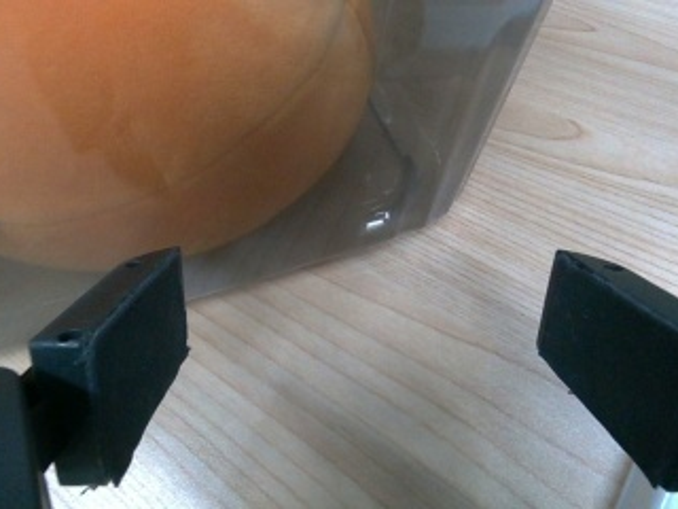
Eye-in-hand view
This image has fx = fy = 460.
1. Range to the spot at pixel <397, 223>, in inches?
approximately 6.2 in
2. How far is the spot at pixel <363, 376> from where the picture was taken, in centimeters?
approximately 13.2 cm
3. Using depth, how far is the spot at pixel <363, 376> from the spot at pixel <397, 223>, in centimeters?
approximately 5.4 cm
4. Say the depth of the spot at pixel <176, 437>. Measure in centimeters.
approximately 12.5 cm
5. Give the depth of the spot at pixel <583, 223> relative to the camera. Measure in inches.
approximately 6.1 in
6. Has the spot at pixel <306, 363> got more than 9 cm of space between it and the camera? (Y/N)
Y
